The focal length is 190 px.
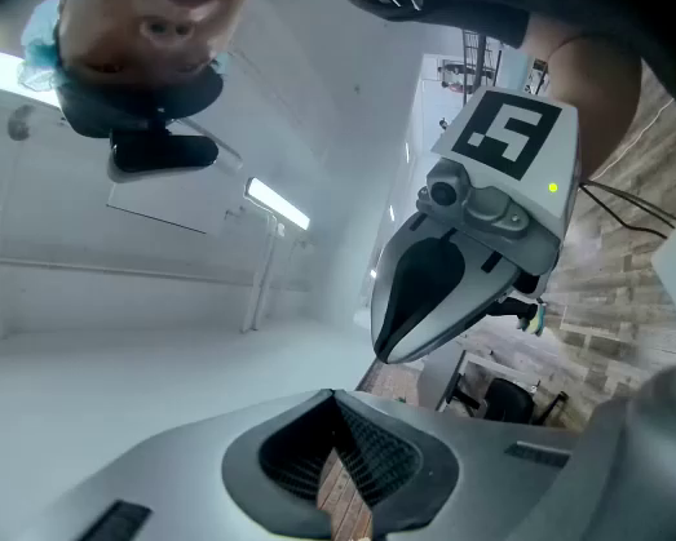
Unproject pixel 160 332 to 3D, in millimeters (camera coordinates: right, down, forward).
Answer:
(-1574, 510, 1298)

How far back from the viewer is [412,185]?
4.539 meters

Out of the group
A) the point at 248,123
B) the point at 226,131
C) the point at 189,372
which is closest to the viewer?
the point at 189,372

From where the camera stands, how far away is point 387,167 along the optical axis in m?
3.611

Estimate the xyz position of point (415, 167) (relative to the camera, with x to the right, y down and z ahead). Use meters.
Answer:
(1.900, -2.577, 4.438)

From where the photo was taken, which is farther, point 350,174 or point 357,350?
point 350,174

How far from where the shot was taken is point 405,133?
11.725ft

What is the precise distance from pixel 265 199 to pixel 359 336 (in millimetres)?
2618

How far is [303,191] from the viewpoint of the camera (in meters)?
3.054

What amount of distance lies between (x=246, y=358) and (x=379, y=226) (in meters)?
3.073

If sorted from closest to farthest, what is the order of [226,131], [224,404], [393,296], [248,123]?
[393,296] < [224,404] < [226,131] < [248,123]

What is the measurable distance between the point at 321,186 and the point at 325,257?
4.359ft

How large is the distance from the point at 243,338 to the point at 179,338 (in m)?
0.644

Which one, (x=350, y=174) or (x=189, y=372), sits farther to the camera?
(x=350, y=174)

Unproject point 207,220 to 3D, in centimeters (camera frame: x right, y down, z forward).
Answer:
(-105.5, -43.5, 140.2)

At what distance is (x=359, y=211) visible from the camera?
3.666m

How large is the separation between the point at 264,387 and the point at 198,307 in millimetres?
1194

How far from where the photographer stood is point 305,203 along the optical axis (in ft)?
10.463

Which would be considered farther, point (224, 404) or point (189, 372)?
point (189, 372)

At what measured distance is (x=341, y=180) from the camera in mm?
3685

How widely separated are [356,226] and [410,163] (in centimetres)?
235.8

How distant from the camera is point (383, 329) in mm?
129

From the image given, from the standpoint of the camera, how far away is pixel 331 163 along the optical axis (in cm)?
370.7
